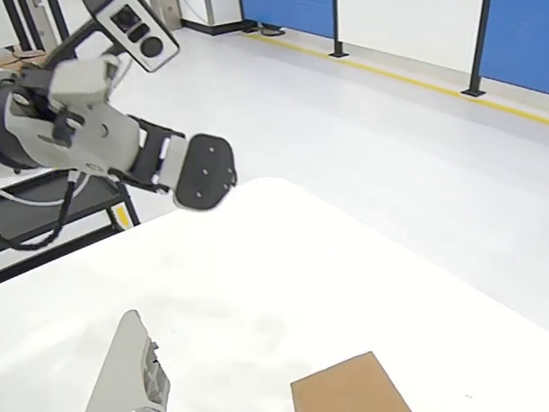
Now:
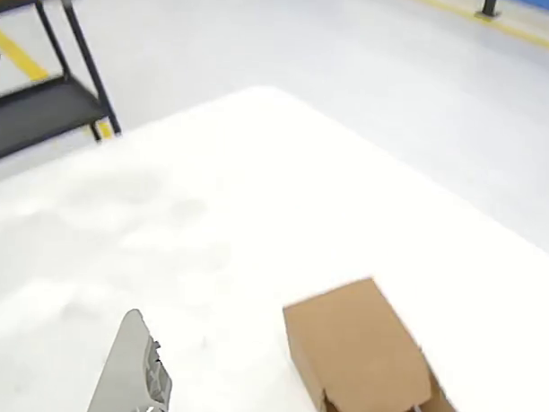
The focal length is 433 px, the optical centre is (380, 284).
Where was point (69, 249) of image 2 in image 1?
[91, 332]
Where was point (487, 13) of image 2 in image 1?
[473, 92]
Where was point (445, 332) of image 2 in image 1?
[441, 400]
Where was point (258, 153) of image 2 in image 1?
[266, 237]
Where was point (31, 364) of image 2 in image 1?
out of view
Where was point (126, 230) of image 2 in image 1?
[144, 312]
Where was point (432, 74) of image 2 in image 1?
[425, 149]
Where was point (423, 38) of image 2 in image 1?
[416, 116]
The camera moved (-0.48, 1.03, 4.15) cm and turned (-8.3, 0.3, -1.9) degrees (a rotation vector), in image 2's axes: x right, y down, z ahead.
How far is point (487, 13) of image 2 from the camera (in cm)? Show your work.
In image 1: (473, 92)
Lens distortion: too large to triangulate
Estimated depth ≈ 266.0 cm
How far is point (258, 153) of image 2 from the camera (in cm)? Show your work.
In image 1: (266, 237)
Lens distortion: small
Without the rotation = (266, 237) rotated by (8.3, -0.3, 1.9) degrees = (263, 168)
Disparity in y = 168 - 153 = 15 px
Pixels from centre = 168 - 284 = -116 px
Depth = (focal length * move down - pixels from centre * move ahead) / disparity = (433 * 1.03 - (-116) * 4.15) / 15 = (445.99 - (-481.4)) / 15 = 927.39 / 15 = 61.8 cm
